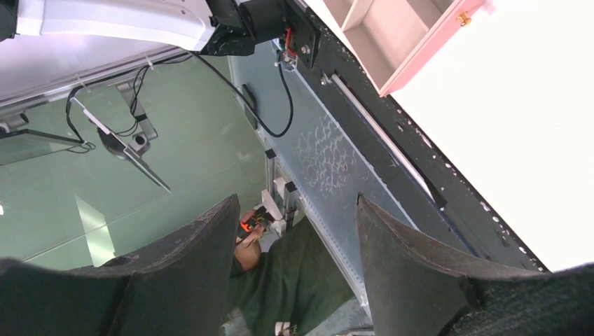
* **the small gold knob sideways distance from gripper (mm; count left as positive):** -122
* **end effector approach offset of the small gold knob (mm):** 138
